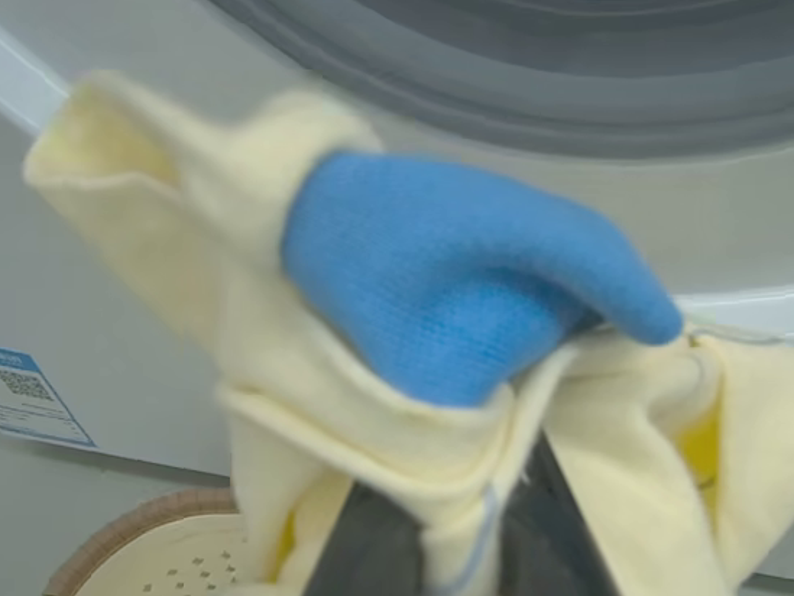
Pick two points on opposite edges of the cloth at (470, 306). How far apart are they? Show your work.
Actual span ≈ 2.8 cm
Opposite edges: (436, 405), (515, 183)
Span in pixels = √((515 − 436)² + (405 − 183)²) = 236 px
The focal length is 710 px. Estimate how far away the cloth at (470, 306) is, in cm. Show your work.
Depth = focal length × actual span ÷ span in pixels = 710 × 2.8 ÷ 236 = 8.4 cm
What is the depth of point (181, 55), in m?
0.22
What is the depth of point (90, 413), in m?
0.39
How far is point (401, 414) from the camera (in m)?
0.08
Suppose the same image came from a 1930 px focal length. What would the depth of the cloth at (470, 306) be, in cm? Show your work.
Depth = focal length × actual span ÷ span in pixels = 1930 × 2.8 ÷ 236 = 22.9 cm
